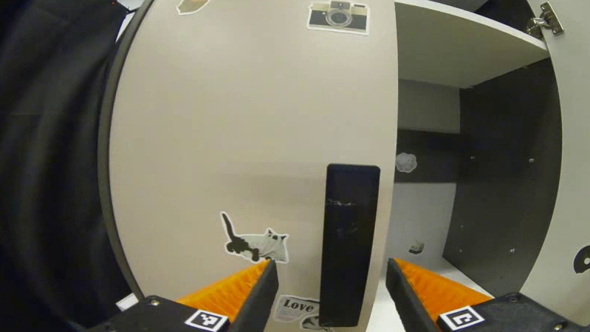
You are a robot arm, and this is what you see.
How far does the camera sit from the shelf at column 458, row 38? roughly 0.076 metres
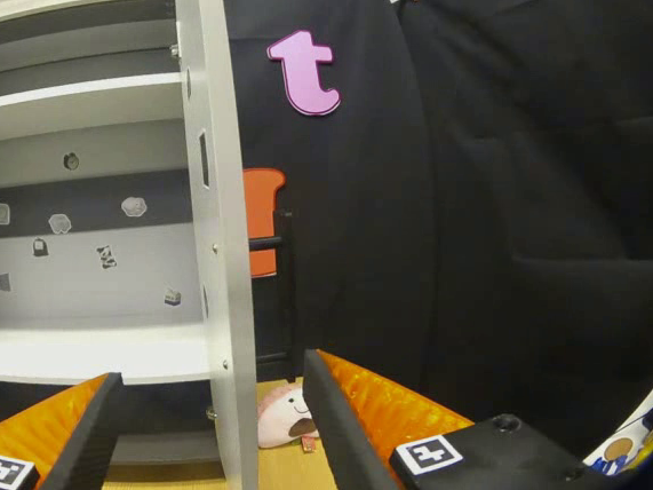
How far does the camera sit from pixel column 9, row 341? roughly 0.467 metres
